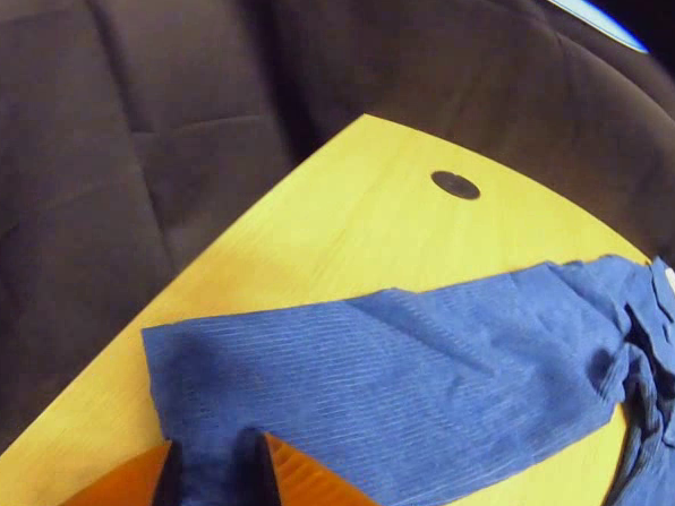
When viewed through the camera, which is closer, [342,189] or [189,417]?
[189,417]

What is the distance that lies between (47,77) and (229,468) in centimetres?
52.2

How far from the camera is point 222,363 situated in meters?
0.160

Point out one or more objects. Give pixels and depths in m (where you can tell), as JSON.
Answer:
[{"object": "blue striped garment", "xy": [400, 389]}, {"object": "pale yellow wooden bench", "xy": [355, 231], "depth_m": 0.267}]

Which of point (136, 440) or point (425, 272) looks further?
point (425, 272)

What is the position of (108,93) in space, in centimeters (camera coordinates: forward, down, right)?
(39.4, -27.7, -28.8)

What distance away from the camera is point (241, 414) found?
14.3 cm

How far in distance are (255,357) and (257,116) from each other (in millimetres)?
555

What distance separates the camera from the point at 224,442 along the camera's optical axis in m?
0.128

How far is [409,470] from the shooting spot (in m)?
0.140

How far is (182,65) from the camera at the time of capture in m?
0.462

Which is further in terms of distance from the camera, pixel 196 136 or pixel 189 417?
pixel 196 136

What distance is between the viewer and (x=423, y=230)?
288mm

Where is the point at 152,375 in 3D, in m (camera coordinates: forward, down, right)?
(0.146, 0.065, -0.086)

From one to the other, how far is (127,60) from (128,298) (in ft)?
1.454

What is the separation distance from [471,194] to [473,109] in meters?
0.167

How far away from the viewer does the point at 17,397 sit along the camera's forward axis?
0.335 meters

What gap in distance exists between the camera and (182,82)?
48.0cm
